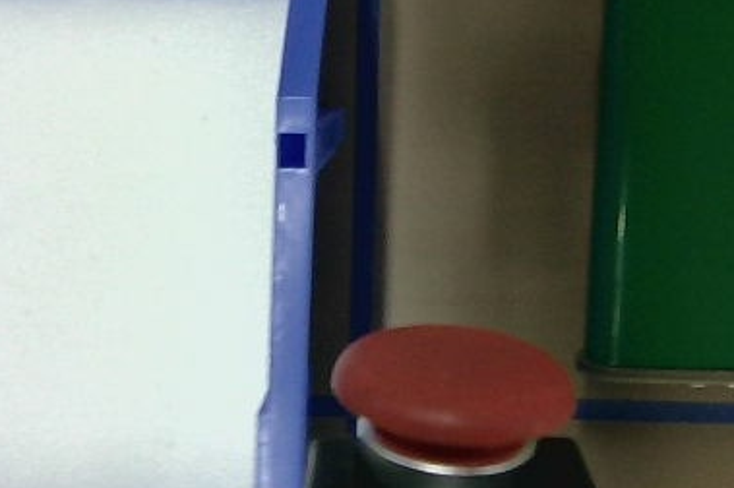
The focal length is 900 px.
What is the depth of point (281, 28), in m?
0.370
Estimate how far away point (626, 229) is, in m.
0.338
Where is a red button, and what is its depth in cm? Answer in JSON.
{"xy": [452, 394], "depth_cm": 14.5}
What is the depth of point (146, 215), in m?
0.382
